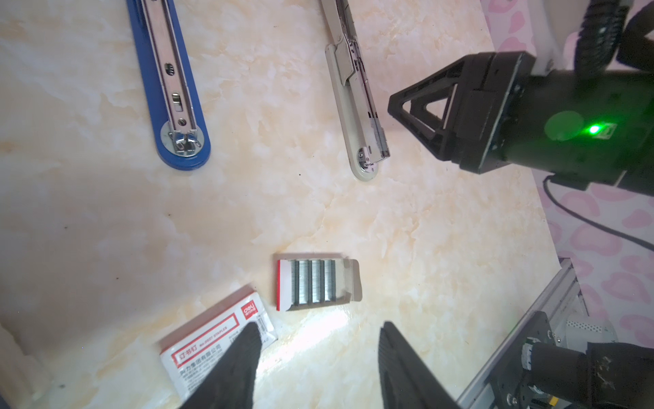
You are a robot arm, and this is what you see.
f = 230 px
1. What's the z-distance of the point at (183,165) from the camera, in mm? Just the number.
172
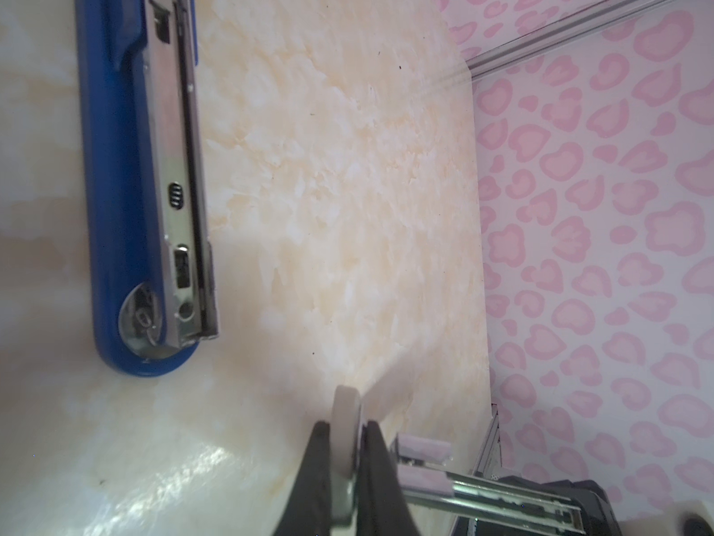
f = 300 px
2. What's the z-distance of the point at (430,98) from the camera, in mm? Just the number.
420
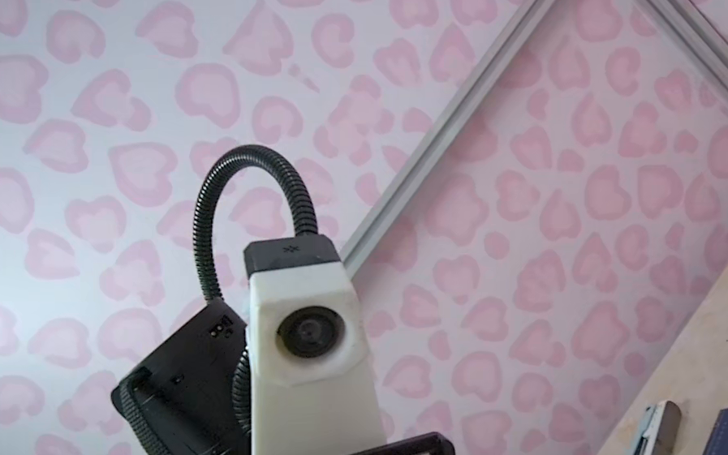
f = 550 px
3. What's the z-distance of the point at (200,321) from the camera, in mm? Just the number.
279
